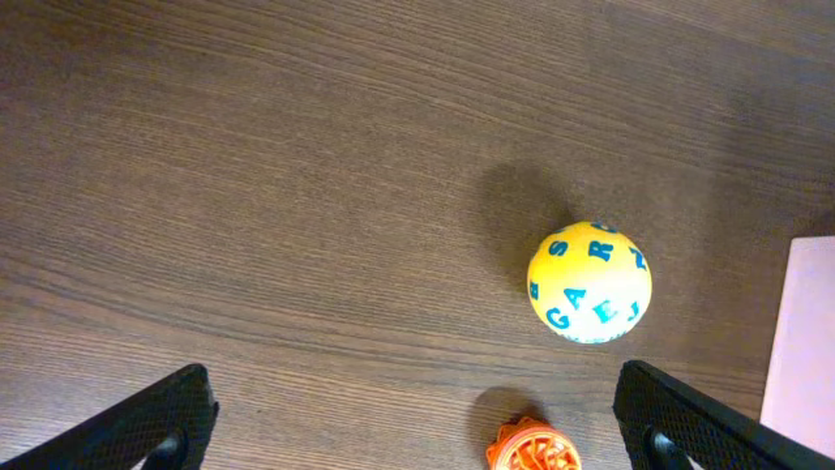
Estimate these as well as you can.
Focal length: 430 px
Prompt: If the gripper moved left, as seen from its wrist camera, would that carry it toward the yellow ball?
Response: no

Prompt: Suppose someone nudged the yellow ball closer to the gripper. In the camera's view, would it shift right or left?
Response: left

